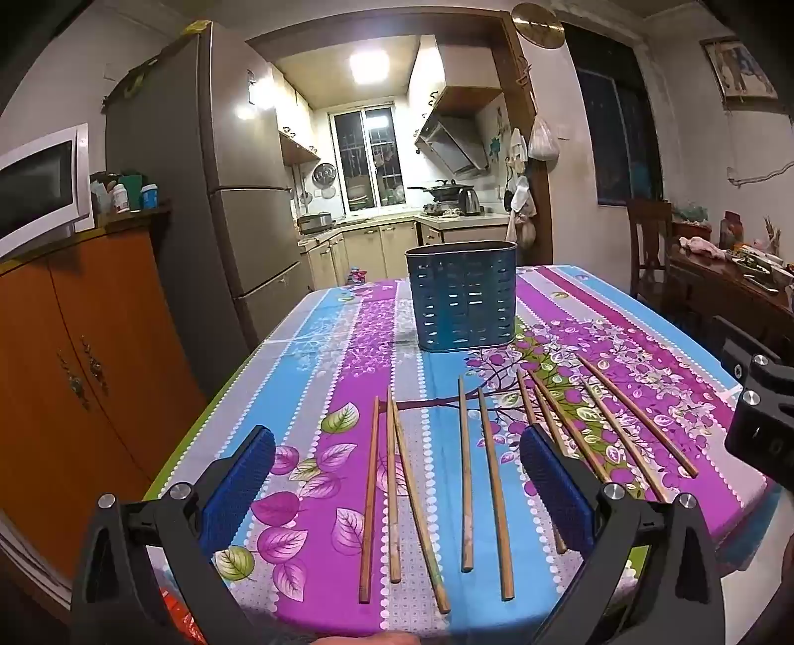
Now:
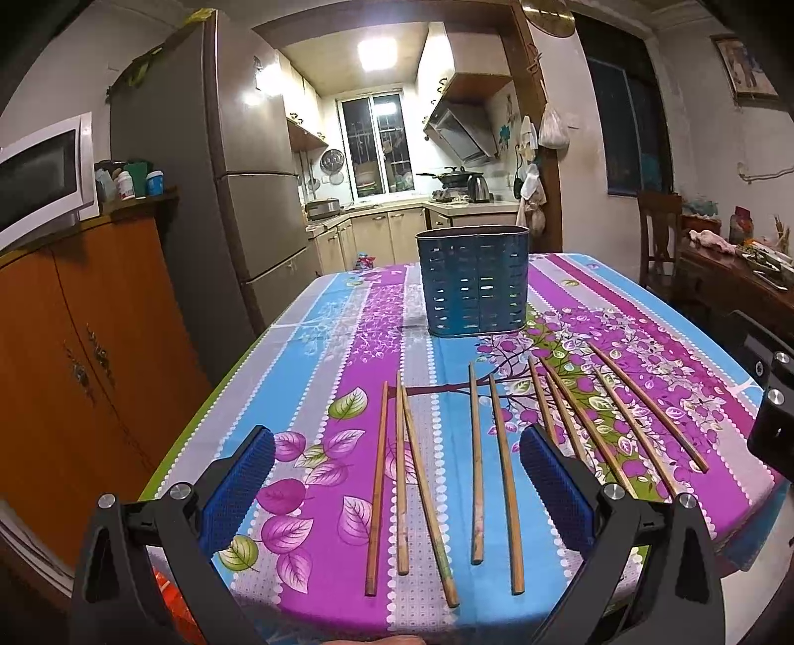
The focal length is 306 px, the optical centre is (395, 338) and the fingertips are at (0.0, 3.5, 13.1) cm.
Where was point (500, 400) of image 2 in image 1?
[489, 413]
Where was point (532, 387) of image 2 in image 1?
[520, 399]
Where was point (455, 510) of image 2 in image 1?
[445, 520]
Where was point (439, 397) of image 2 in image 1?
[429, 411]
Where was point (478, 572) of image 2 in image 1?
[468, 579]
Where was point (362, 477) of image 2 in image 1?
[354, 489]
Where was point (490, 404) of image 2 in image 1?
[478, 417]
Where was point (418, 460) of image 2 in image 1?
[408, 472]
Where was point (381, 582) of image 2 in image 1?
[374, 590]
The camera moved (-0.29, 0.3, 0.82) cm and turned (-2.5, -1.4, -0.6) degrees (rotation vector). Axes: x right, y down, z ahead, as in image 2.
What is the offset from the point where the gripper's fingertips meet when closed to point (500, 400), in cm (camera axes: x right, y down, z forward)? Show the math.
Match in image 1: (489, 413)
Lens distortion: small
Corrected for the turn = (489, 413) rotated by (2.5, 1.4, 0.6) degrees = (496, 401)
Disparity in x = 496 − 500 = -4 px, too small to triangulate
Depth by eye ≈ 29.5 cm
Right of the camera ≈ 10.7 cm
Down from the camera ≈ 6.3 cm
From the fingertips = (right, down, depth) − fingertips = (10.7, 6.3, 29.5) − (0.0, 3.5, 13.1) = (10.7, 2.8, 16.4) cm
Between the fingers? no
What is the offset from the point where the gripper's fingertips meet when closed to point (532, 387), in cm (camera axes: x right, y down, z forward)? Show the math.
Match in image 1: (520, 399)
Lens distortion: small
Corrected for the turn = (520, 399) rotated by (2.5, 1.4, 0.6) degrees = (527, 387)
Disparity in x = 527 − 532 = -5 px, too small to triangulate
Depth by eye ≈ 30.3 cm
Right of the camera ≈ 14.7 cm
Down from the camera ≈ 5.3 cm
From the fingertips = (right, down, depth) − fingertips = (14.7, 5.3, 30.3) − (0.0, 3.5, 13.1) = (14.7, 1.8, 17.2) cm
Between the fingers? no
